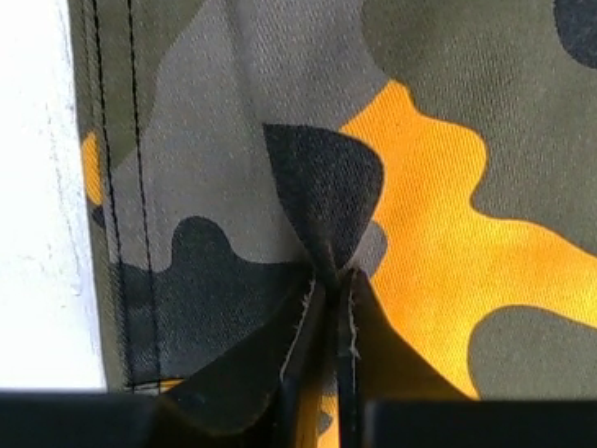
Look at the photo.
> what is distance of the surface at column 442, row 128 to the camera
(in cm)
13.4 centimeters
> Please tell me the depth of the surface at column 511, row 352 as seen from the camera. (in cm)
15.9 centimeters
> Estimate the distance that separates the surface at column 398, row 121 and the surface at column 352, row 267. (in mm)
35 millimeters
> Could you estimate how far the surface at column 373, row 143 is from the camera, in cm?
13.6 centimeters
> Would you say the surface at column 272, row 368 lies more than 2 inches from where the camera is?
Yes
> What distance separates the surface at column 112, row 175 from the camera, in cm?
14.3 centimeters
